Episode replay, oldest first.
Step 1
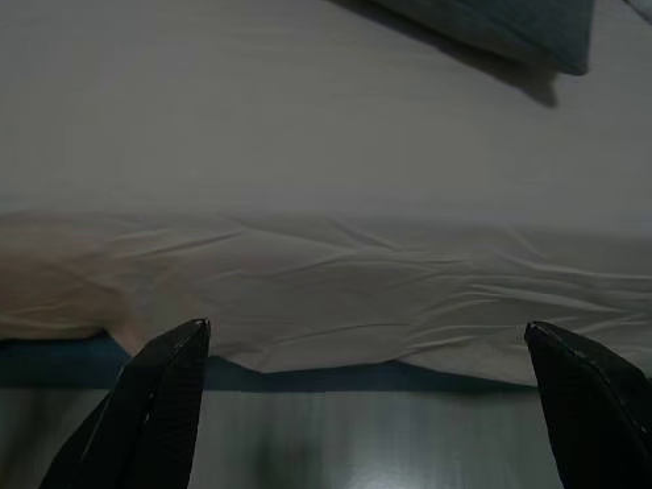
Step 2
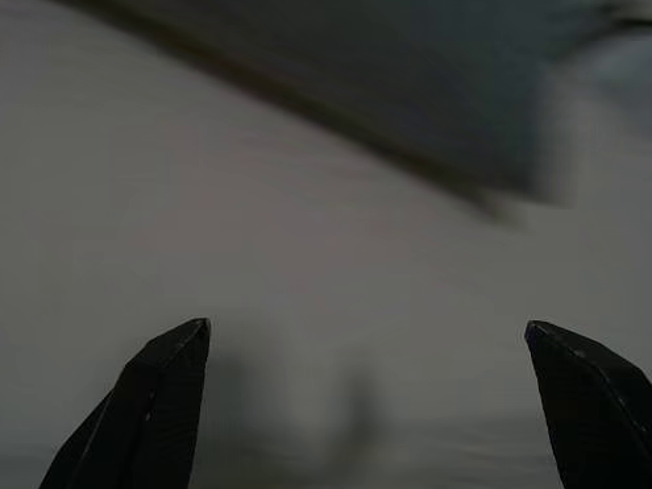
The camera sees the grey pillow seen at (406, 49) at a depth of 25 centimetres.
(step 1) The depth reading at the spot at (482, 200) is 40 centimetres.
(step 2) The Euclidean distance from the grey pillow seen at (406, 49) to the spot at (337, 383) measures 16 centimetres.
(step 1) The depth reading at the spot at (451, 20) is 40 centimetres.
